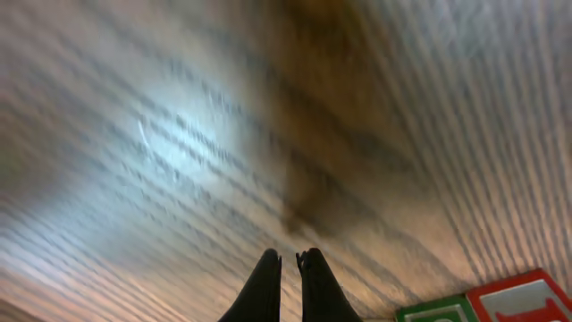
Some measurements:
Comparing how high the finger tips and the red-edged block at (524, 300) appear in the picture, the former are higher.
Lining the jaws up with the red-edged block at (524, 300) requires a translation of 0.09 meters to the right and 0.02 meters down.
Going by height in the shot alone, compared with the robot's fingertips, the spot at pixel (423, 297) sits lower.
